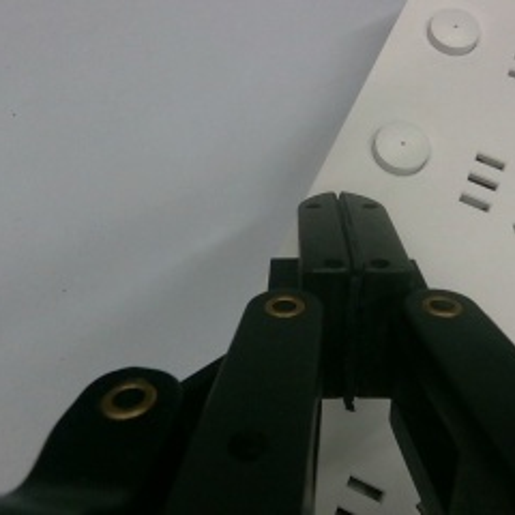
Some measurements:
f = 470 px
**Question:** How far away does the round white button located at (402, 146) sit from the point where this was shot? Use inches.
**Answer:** 4.8 inches

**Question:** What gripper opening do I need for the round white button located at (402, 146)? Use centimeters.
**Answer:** 1.5 centimeters

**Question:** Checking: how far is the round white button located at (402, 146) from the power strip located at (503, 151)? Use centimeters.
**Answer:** 2.7 centimeters

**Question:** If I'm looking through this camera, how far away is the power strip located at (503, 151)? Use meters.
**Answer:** 0.123 meters

